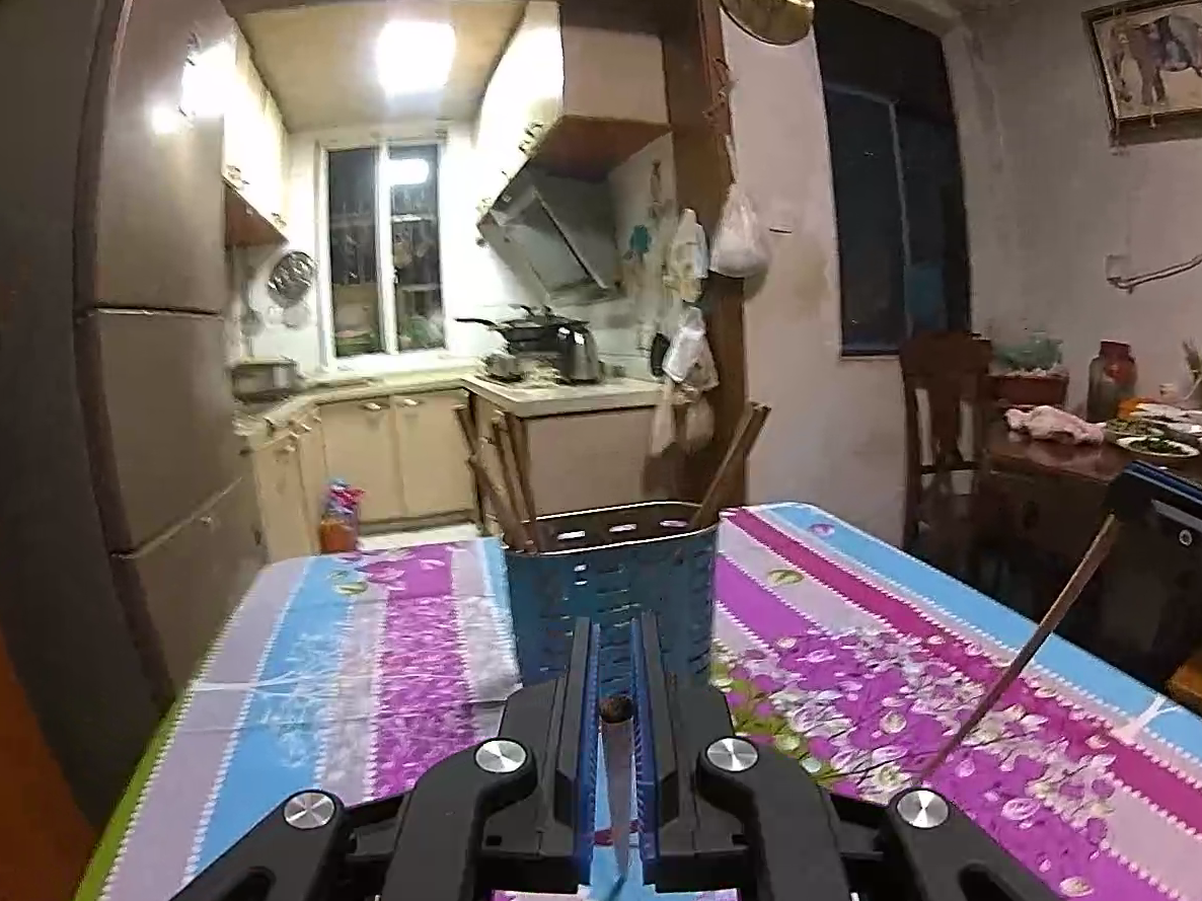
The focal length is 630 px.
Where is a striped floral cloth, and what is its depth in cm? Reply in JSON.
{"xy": [357, 668], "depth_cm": 50.4}
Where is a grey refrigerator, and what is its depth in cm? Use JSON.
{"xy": [97, 376], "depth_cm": 64.1}
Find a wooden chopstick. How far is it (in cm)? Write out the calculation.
Position in the image: (756, 413)
Endpoints: (699, 528), (760, 404)
Span in pixels = sqrt((760 - 699)^2 + (528 - 404)^2) = 138 px
True span ≈ 9.7 cm
Depth = focal length * true span / span in pixels = 630 * 9.7 / 138 = 44.3 cm
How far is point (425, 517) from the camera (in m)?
3.265
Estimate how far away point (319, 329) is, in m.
3.271
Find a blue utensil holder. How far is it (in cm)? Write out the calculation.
Position in the image: (615, 564)
Endpoints: (511, 612), (713, 590)
Span in pixels = sqrt((713 - 511)^2 + (612 - 590)^2) = 203 px
True span ≈ 14.0 cm
Depth = focal length * true span / span in pixels = 630 * 14.0 / 203 = 43.4 cm
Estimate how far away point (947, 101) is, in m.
1.974
